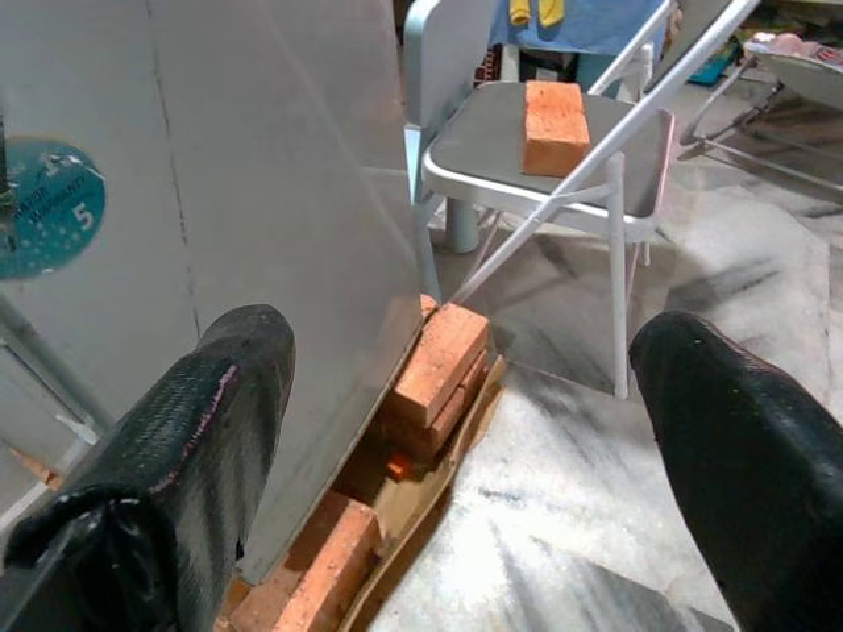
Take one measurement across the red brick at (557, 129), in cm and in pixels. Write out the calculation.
Physical span ≈ 9.2 cm
Opposite edges: (525, 128), (588, 130)
Apparent span = √((588 - 525)² + (130 - 128)²) = 63 px
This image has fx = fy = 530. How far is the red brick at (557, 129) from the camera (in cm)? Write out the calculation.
Depth = focal length · physical span / apparent span = 530 · 9.2 / 63 = 77.4 cm
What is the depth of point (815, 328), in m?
1.037
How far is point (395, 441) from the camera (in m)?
0.859
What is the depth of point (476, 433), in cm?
90.3
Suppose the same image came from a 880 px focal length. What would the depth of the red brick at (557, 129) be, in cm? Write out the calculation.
Depth = focal length · physical span / apparent span = 880 · 9.2 / 63 = 128.5 cm
